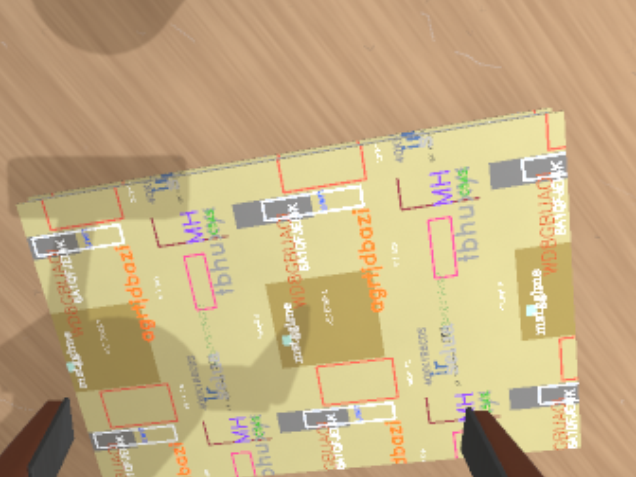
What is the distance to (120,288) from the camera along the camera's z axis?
9.34 inches

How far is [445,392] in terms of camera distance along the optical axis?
266 mm

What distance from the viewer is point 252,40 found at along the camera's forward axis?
206 millimetres

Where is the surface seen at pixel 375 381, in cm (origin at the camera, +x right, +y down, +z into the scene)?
(2.6, 6.7, 26.2)

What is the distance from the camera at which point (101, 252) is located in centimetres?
22.9

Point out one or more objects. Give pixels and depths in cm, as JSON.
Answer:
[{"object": "book", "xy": [318, 303], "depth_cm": 24.5}]

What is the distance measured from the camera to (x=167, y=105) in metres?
0.215

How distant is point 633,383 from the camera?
28.2 cm

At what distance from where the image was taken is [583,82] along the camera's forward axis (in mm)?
222

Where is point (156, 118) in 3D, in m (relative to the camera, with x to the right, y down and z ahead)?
(-0.076, -0.056, 0.217)

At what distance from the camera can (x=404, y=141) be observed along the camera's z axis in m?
0.216
